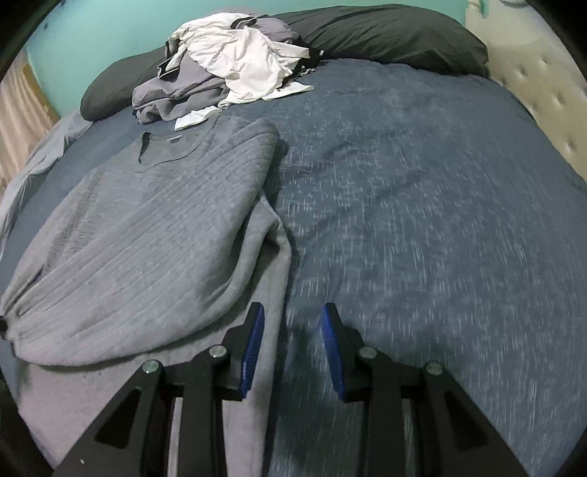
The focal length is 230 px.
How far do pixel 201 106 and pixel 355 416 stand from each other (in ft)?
1.87

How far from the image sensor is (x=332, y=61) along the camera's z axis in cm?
51.7

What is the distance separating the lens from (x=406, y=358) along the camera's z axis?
135 mm

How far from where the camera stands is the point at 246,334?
3.70 inches

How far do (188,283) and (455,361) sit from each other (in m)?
0.22

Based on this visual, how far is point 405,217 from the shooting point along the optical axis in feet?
0.65

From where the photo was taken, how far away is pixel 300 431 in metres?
0.12

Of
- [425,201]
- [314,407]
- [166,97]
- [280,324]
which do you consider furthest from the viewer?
[166,97]

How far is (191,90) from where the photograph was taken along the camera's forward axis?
1.303ft

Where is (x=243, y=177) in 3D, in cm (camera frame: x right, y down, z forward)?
(-4.6, -6.9, 20.0)

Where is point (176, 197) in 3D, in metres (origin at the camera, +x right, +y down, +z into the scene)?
(-0.129, -0.060, 0.222)

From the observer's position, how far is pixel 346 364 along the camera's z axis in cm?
7.6

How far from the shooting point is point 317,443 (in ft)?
0.37

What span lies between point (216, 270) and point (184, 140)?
0.971ft

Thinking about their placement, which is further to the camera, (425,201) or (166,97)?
(166,97)

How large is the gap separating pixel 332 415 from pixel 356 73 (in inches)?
26.29

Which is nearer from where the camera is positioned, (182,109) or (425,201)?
(425,201)

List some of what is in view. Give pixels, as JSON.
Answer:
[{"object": "tufted cream headboard", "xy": [542, 84]}]
